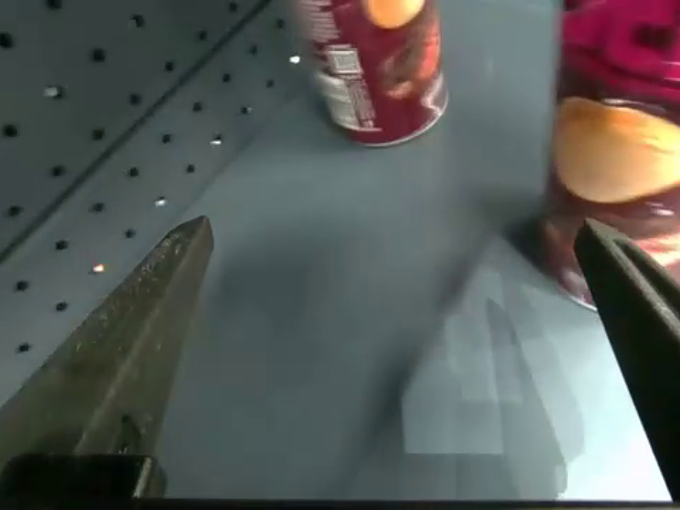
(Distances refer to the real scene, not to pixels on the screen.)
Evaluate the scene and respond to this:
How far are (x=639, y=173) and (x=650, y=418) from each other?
63 mm

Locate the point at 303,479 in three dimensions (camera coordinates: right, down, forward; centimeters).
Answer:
(-1.4, 8.7, 17.8)

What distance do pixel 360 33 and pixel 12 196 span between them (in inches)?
6.47

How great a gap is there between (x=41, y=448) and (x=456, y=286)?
0.165 meters

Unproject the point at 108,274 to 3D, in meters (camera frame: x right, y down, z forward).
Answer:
(-0.124, 0.010, 0.251)

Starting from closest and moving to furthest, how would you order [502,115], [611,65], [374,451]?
[611,65] < [374,451] < [502,115]

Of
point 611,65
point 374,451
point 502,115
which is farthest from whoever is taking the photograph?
point 502,115

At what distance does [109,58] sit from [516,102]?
203 millimetres

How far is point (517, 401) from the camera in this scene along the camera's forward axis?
0.173 metres

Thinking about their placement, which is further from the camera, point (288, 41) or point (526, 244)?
point (288, 41)

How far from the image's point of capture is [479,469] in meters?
0.164

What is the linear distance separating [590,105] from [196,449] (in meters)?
0.191

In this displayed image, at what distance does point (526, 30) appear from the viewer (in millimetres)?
281

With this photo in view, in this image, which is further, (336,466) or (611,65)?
(336,466)

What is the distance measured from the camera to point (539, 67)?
262 mm

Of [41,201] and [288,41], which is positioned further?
[288,41]

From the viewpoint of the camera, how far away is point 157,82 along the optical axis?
23.0 cm

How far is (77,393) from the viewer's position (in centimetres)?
7.4

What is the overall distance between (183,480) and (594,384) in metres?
0.169

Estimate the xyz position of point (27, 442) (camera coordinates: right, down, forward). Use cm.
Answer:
(-4.5, 2.7, 6.7)

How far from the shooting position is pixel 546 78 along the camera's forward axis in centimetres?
25.6

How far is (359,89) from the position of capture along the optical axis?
22.4cm

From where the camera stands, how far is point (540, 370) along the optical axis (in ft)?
0.583
